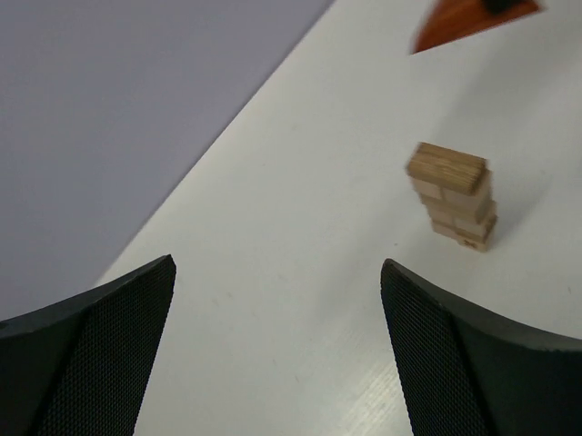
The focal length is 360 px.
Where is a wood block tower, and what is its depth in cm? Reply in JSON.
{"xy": [451, 181], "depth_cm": 29.7}
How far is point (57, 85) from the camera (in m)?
0.499
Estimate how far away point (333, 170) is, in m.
0.541
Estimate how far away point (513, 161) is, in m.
0.427
